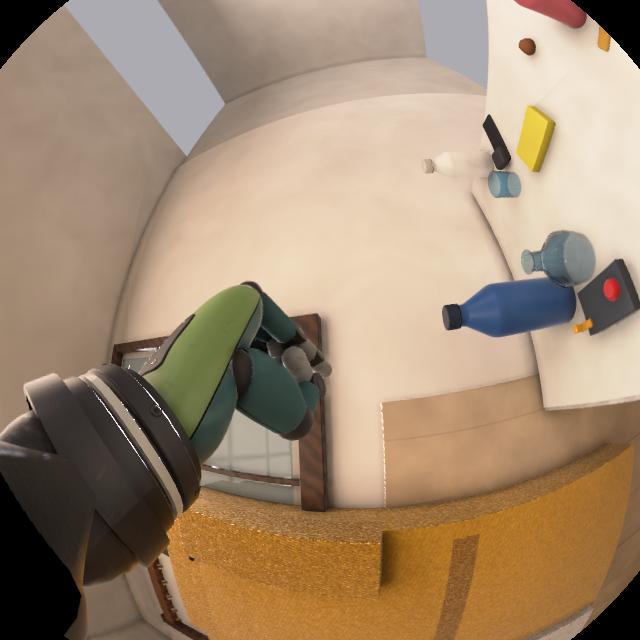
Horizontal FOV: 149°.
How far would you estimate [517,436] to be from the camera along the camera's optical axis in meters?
0.41

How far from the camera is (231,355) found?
9.2cm

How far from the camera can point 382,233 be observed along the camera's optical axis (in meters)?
0.71

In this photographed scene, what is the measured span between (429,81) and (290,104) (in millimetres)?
1159

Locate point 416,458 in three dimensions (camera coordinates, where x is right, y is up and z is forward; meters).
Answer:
(0.224, -0.321, 0.475)

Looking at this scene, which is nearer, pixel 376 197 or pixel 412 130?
pixel 376 197

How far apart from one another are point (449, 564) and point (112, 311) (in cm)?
165.9

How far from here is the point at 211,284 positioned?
0.84 meters

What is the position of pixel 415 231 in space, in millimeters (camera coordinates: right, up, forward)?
(295, 273, 684)

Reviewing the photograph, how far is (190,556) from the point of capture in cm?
34.5

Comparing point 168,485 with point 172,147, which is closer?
point 168,485

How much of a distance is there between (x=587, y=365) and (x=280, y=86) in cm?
320.3

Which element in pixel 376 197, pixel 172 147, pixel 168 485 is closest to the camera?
pixel 168 485

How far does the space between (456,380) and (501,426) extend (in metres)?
0.17

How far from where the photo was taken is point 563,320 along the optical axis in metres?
0.31

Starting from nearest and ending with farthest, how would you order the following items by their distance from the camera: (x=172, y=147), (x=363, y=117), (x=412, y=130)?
(x=412, y=130), (x=363, y=117), (x=172, y=147)

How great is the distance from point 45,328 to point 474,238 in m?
1.72

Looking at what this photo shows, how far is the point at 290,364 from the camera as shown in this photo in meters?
0.15

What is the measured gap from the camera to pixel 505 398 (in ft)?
1.49

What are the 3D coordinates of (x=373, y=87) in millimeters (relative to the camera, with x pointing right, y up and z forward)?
(409, 1776, 1239)

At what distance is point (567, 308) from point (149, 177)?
2151 millimetres

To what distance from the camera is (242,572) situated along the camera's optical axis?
312 mm

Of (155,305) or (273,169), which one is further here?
(273,169)
